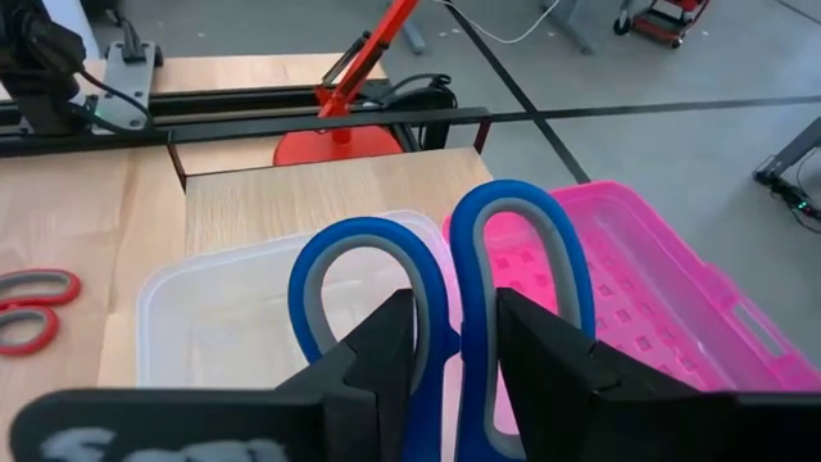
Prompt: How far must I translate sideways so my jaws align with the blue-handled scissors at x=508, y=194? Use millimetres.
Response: 14 millimetres to the right

